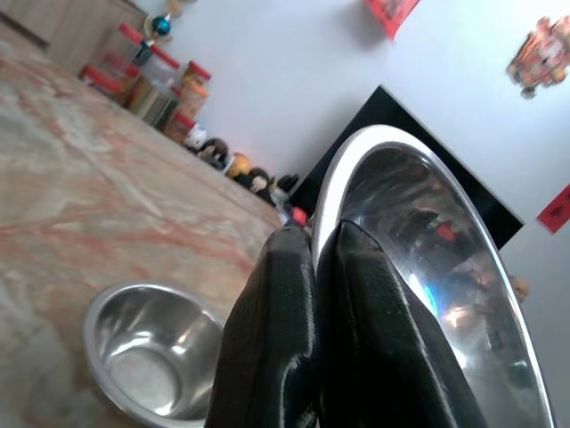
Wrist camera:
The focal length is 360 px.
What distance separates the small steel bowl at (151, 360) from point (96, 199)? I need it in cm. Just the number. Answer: 23.1
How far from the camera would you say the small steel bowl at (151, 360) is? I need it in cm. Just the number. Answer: 26.3
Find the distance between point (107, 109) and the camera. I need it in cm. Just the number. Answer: 69.4
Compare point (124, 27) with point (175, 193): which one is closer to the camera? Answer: point (175, 193)
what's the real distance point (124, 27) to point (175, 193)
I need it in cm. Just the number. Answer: 72.3
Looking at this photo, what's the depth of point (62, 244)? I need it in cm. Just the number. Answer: 31.9
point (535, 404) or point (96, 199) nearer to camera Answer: point (535, 404)
